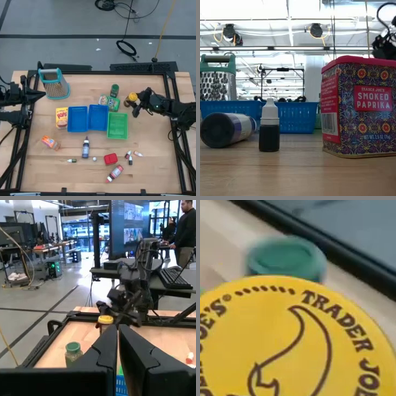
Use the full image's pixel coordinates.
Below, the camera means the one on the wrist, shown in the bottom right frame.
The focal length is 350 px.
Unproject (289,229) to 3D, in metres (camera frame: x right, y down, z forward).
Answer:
(-0.013, -0.082, 0.435)

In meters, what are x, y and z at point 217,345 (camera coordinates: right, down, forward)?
(-0.015, 0.009, 0.065)

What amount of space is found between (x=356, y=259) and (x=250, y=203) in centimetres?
17.8

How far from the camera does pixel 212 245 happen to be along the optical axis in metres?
0.406

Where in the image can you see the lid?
(282, 392)

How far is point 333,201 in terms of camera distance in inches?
104.08

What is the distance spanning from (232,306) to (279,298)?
10 mm

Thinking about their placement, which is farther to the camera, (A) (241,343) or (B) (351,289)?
(B) (351,289)

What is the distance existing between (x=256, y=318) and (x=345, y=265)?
32.4 centimetres

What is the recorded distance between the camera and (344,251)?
38.7cm

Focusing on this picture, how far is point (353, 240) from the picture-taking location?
7.303ft

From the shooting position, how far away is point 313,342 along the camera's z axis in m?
0.069

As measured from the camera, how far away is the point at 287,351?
0.220 feet

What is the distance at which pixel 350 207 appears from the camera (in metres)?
2.580

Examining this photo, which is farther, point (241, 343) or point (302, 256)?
point (302, 256)

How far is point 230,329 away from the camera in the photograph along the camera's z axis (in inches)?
2.67
